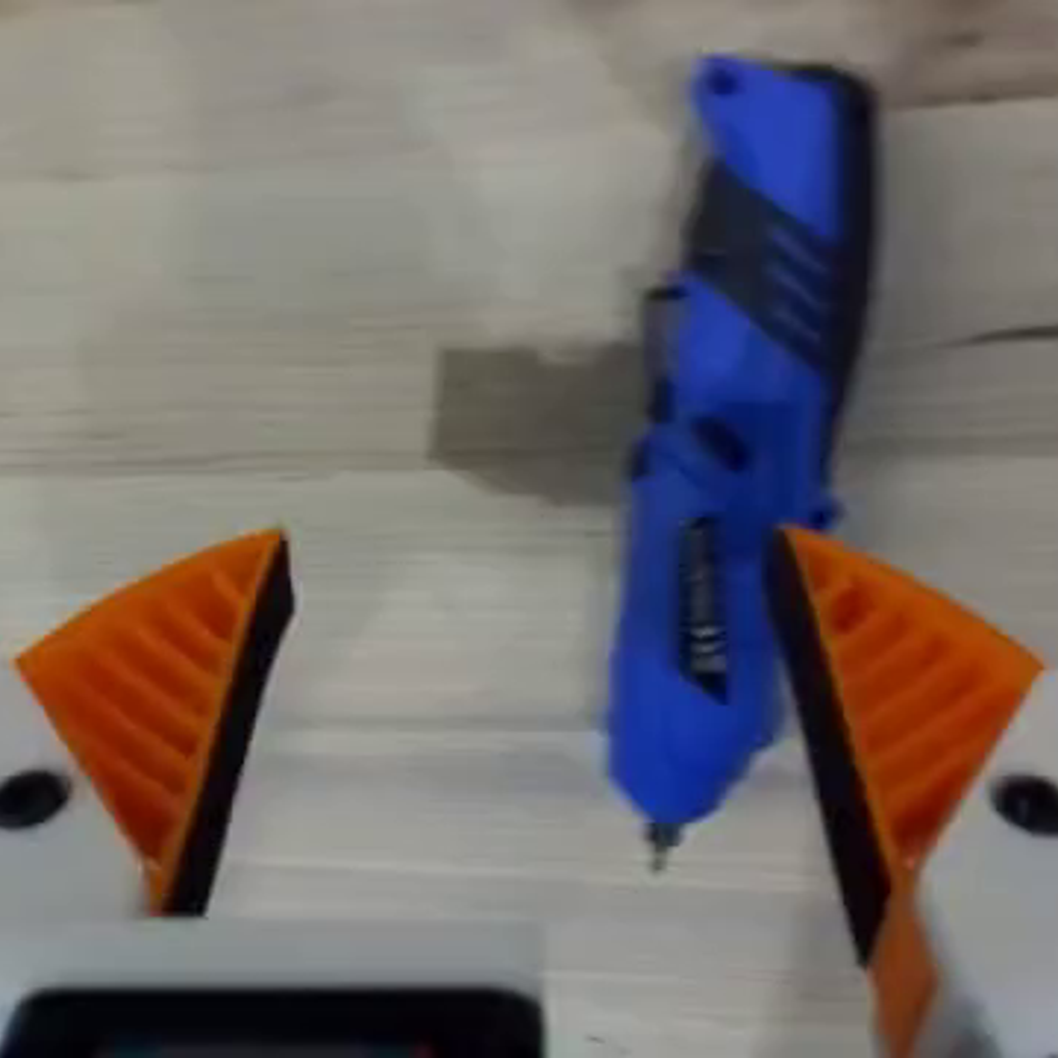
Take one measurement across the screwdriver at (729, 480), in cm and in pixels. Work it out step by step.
Actual span: about 21.1 cm
Endpoints: (673, 844), (794, 69)
Span in the image = sqrt((794 - 673)^2 + (844 - 69)^2) = 784 px
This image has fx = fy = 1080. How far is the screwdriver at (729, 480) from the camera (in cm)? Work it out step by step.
Distance from the camera = focal length * actual span / span in the image = 1080 * 21.1 / 784 = 29.1 cm
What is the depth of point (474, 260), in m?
0.304
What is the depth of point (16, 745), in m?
0.139
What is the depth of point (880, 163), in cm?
27.8
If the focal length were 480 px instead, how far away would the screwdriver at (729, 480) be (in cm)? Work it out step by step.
Distance from the camera = focal length * actual span / span in the image = 480 * 21.1 / 784 = 12.9 cm
